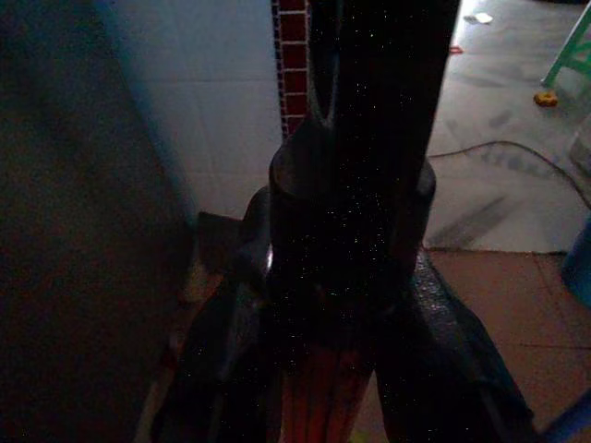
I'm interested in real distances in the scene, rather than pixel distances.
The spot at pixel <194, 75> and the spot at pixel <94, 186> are 0.284 meters apart.
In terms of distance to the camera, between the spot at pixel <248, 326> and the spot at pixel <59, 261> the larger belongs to the spot at pixel <59, 261>.
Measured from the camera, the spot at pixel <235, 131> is 0.808 meters away.
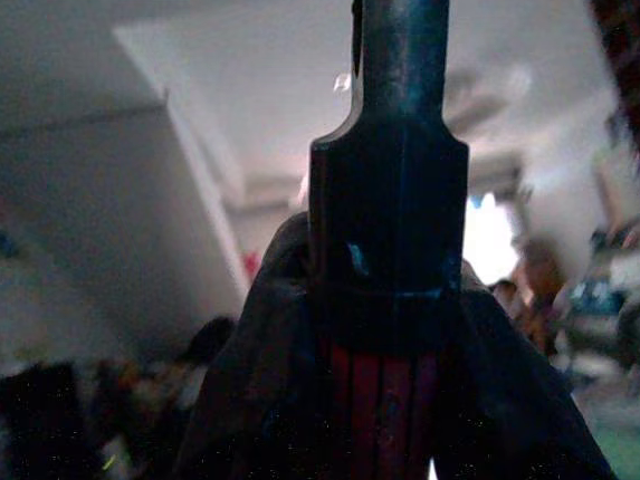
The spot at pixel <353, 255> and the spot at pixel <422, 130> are 0.019 meters apart.
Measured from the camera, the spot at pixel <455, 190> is 0.062 meters away.
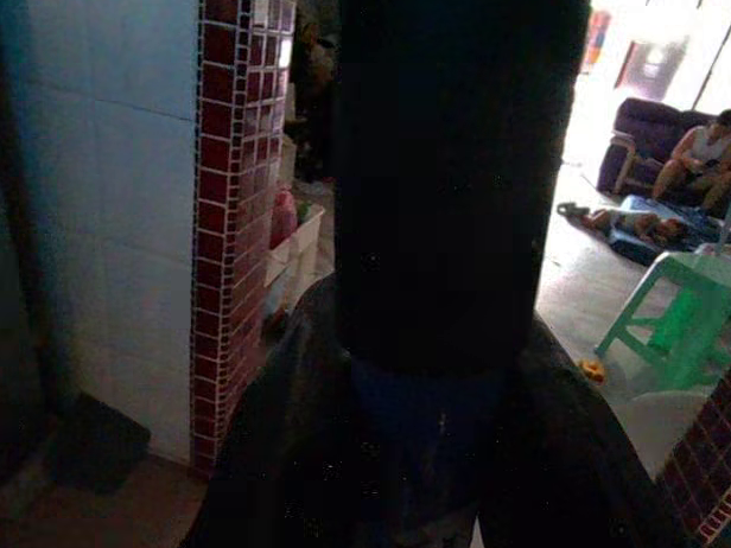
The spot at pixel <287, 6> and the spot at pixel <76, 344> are 0.729 meters apart.
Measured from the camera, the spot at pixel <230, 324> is 0.821 meters away.
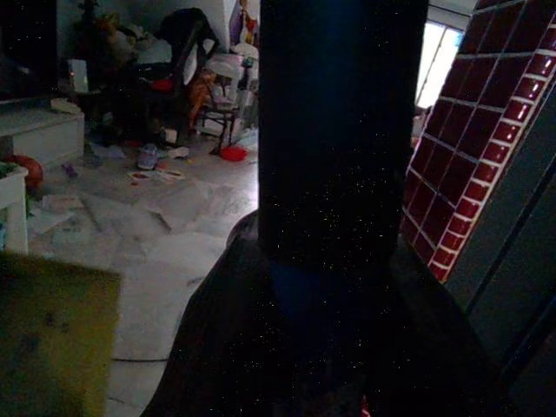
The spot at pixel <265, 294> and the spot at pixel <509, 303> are 0.404 meters apart.
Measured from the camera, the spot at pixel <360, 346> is 0.066 meters away.
